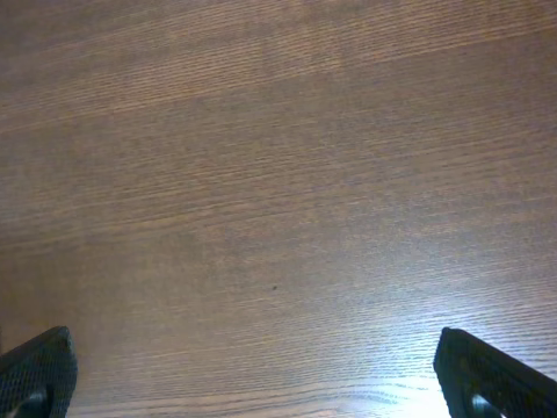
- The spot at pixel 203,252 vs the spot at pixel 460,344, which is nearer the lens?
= spot at pixel 460,344
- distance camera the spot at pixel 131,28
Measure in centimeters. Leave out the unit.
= 29.0
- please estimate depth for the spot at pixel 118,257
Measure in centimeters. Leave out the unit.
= 30.2
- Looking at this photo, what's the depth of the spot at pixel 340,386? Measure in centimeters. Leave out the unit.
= 31.0
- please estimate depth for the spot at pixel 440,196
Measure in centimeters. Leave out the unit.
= 30.1
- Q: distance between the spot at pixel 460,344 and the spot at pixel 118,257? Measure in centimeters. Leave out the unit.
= 27.5
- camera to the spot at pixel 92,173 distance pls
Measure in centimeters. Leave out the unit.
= 29.7
